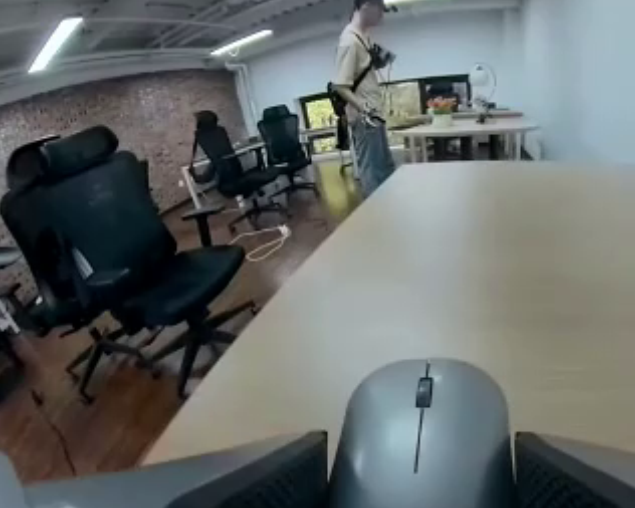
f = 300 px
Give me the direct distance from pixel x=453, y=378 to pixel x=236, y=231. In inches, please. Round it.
136
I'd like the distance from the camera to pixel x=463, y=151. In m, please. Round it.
1.73
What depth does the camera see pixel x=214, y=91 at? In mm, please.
6416
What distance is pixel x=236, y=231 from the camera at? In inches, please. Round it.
135
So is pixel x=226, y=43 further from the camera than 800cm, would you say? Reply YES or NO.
NO
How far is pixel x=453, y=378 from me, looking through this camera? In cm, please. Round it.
9
